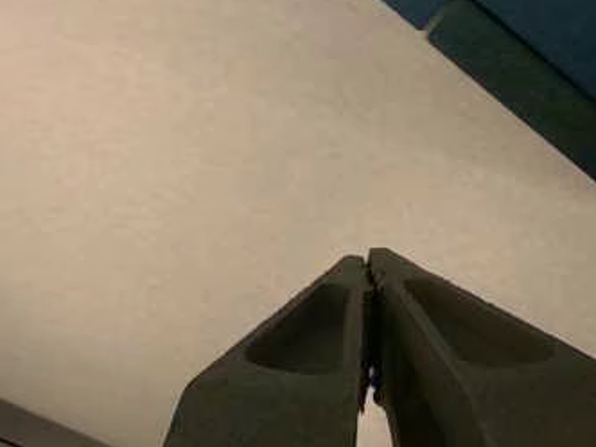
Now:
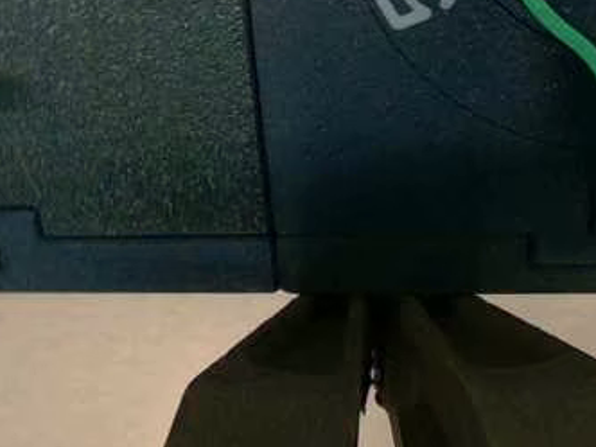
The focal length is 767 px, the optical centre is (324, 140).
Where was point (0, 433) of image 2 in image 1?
[309, 223]
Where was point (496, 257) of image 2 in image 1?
moved
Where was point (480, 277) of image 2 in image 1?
moved
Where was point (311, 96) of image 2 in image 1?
moved
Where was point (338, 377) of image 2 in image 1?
on the gripper
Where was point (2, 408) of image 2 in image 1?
[321, 198]
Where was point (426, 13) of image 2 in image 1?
moved
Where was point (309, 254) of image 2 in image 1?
moved
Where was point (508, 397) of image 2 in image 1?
on the gripper
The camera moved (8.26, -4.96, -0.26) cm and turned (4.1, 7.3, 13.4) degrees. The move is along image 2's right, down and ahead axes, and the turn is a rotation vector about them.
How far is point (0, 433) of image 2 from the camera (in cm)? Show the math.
Match in image 1: (309, 223)
Lens distortion: small
Without the rotation = (309, 223) rotated by (-4.1, -7.3, -13.4) degrees = (237, 292)
Disparity in x = 237 - 0 = 237 px
Pixels from centre = 237 - 324 = -87 px
Depth = (focal length · move right - pixels from centre · move ahead) / disparity = (767 · 8.26 - (-87) · (-0.26)) / 237 = (6335.42 - 22.62) / 237 = 6312.8 / 237 = 26.6 cm
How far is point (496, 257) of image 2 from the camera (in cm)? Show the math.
Match in image 1: it moved, so can't triangulate
Depth by eye ≈ 10.7 cm
